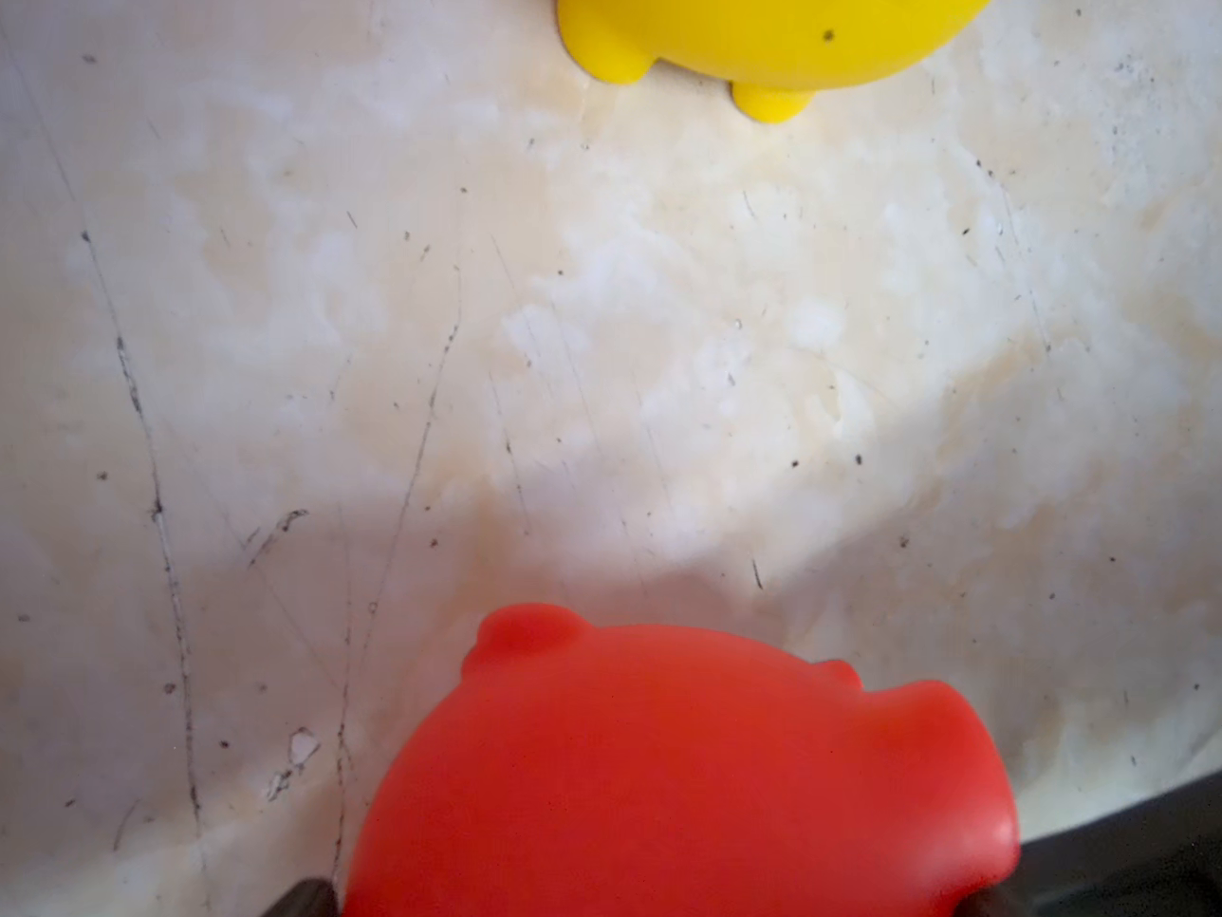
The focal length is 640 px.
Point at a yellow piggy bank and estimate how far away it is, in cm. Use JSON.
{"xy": [791, 42], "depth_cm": 13.8}
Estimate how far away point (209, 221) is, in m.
0.14
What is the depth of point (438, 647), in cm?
15.4
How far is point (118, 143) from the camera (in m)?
0.13
